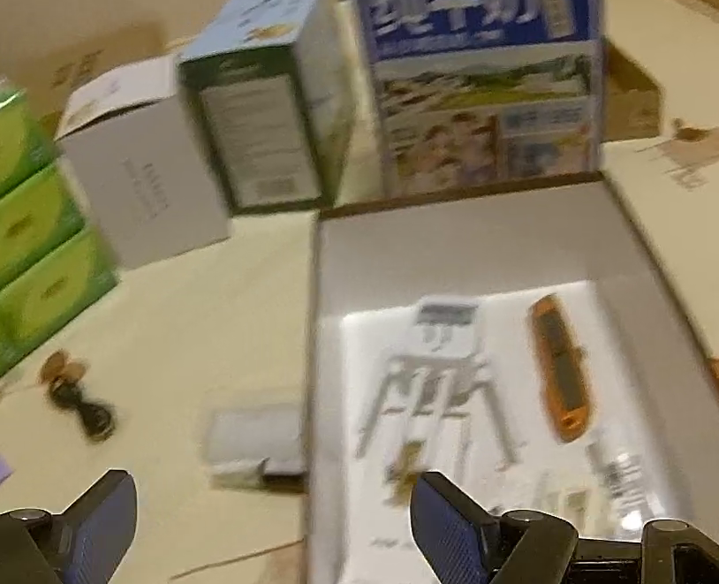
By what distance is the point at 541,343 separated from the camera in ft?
1.706

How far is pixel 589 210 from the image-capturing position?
53.4cm

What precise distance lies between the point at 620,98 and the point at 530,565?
0.757m

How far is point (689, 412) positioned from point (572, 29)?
1.140 feet

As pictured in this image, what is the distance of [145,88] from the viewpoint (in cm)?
62.4

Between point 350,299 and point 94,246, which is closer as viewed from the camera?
point 350,299

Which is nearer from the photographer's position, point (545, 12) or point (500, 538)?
point (500, 538)

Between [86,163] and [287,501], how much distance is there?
396 mm

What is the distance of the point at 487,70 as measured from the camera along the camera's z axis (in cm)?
57.3

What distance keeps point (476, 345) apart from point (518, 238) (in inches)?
4.38

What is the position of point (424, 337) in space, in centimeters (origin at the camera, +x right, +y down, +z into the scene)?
(5.0, 3.5, 50.4)

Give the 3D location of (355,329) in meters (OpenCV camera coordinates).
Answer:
(-0.003, 0.033, 0.586)

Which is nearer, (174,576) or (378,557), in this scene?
(378,557)

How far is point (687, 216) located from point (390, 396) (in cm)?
38.2

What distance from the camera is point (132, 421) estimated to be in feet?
1.791

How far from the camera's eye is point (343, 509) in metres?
0.421

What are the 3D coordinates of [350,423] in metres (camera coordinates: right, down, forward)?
(-0.006, 0.102, 0.510)

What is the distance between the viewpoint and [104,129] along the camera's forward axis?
60.5 cm

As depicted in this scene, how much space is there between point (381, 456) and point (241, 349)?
0.673 feet

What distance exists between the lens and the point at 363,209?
0.529 m

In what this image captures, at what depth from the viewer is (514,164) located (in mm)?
641

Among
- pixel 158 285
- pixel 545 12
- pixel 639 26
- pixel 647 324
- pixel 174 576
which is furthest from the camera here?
pixel 639 26

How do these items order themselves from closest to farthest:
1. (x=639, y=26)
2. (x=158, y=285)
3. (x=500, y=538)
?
(x=500, y=538)
(x=158, y=285)
(x=639, y=26)
